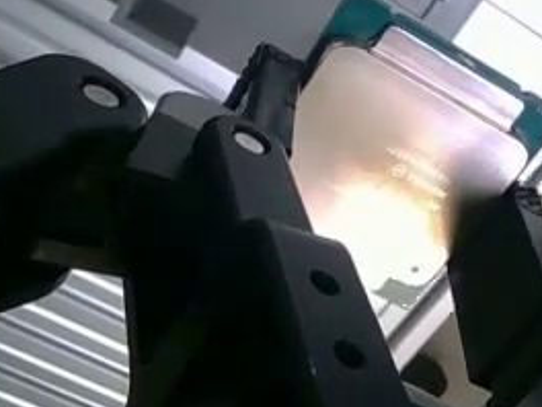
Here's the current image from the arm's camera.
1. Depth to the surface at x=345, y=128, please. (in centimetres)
14.0 centimetres
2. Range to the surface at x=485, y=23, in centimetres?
38.1 centimetres
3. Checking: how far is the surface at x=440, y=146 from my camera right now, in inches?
5.5 inches
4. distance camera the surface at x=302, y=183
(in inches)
5.8 inches
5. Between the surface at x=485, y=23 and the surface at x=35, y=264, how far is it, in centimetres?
32.2 centimetres
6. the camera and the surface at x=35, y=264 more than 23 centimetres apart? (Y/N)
N
